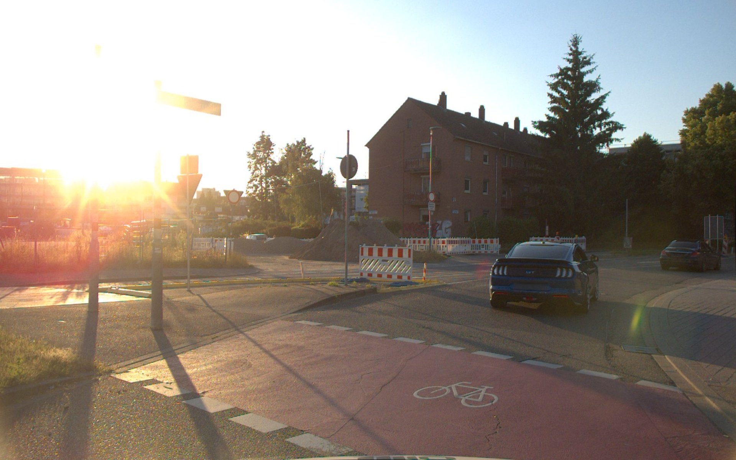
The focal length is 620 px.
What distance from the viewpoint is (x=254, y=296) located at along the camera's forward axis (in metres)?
13.3

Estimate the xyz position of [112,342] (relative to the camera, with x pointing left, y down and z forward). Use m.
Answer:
(3.47, 1.47, 8.23)

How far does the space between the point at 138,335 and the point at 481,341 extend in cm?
494

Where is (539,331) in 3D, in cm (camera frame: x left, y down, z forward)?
(-266, 161, 993)

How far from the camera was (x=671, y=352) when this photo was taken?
8.57 m

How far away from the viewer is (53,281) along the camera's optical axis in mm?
17638

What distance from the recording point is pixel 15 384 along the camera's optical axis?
546cm

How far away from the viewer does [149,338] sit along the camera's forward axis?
8650 mm

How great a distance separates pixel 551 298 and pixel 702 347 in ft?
9.09

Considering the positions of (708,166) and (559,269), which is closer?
(559,269)

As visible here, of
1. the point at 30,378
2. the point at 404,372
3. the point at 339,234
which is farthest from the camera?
the point at 339,234

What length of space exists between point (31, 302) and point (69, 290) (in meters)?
3.06

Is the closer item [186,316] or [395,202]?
[186,316]

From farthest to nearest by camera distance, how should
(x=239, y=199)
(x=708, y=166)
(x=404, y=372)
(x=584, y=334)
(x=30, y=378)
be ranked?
(x=708, y=166) → (x=239, y=199) → (x=584, y=334) → (x=404, y=372) → (x=30, y=378)

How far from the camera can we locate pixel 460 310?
12277 mm

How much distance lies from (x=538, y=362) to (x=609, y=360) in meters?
1.00

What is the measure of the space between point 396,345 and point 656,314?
20.7 ft

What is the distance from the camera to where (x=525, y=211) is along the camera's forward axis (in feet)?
214

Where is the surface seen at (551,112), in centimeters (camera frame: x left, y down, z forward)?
(-1634, -999, 5689)

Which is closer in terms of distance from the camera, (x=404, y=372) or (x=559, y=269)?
(x=404, y=372)

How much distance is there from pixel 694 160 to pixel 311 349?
60609 mm

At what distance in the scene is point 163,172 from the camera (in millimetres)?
9420

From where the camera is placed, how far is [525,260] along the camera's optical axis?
1162 cm
